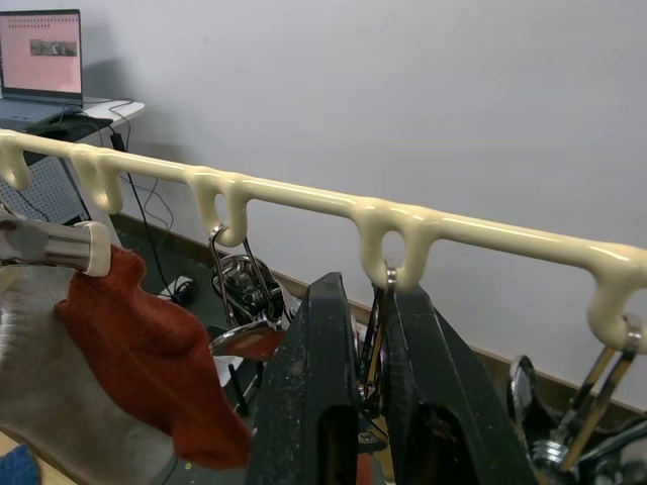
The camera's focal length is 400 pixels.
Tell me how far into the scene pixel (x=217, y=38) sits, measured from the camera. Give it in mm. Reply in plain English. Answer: 838 millimeters.
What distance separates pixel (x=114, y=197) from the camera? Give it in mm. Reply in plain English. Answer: The depth is 111 millimeters.
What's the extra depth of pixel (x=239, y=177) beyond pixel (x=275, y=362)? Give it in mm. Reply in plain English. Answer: Roughly 27 millimeters.
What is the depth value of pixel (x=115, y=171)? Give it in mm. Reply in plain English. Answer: Estimated at 108 millimeters.
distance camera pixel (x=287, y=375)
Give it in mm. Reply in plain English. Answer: Maybe 65 millimeters.
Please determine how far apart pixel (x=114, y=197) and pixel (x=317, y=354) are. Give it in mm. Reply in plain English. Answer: About 81 millimeters.
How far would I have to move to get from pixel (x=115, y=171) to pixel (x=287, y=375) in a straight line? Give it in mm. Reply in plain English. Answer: About 80 millimeters apart.
